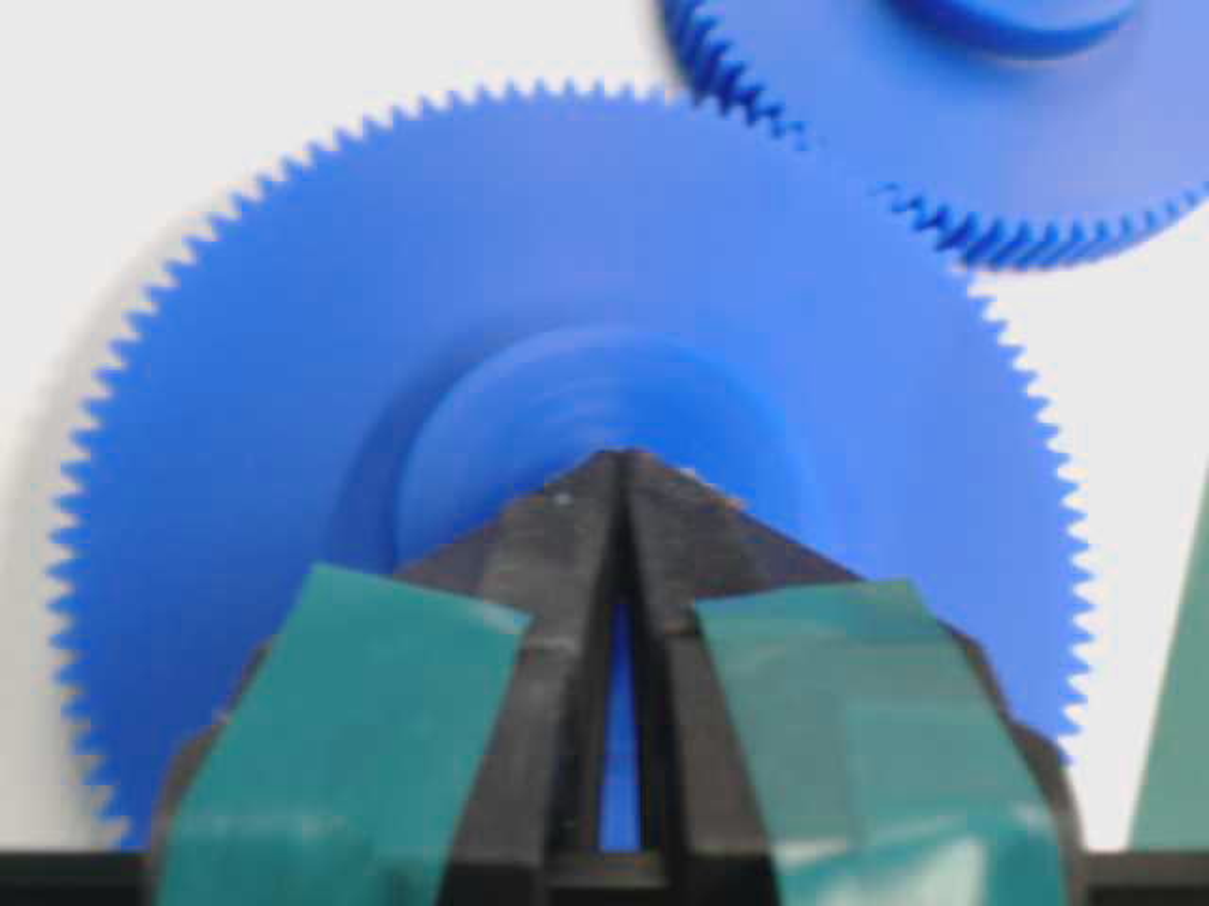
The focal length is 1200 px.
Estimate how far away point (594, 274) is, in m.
0.165
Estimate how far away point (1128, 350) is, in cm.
18.1
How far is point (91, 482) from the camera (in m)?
0.158
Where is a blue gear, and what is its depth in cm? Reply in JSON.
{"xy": [497, 291], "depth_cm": 16.3}
